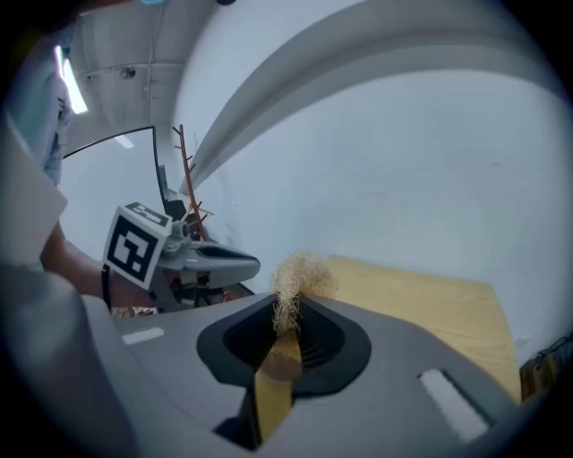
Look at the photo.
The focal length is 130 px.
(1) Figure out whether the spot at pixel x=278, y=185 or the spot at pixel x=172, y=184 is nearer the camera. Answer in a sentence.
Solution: When the spot at pixel x=172, y=184 and the spot at pixel x=278, y=185 are compared by distance to the camera, the closer is the spot at pixel x=278, y=185.
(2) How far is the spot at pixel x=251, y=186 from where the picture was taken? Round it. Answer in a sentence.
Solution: Along the camera's viewing axis, the spot at pixel x=251, y=186 is 0.76 m out.
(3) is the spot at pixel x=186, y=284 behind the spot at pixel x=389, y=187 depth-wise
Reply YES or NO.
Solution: NO
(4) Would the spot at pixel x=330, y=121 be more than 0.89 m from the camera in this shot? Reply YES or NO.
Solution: NO
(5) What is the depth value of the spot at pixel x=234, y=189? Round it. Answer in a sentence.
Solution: The spot at pixel x=234, y=189 lies at roughly 0.91 m from the camera.
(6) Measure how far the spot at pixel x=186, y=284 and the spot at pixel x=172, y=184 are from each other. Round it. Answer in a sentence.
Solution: Going straight from the spot at pixel x=186, y=284 to the spot at pixel x=172, y=184 covers 3.38 m.
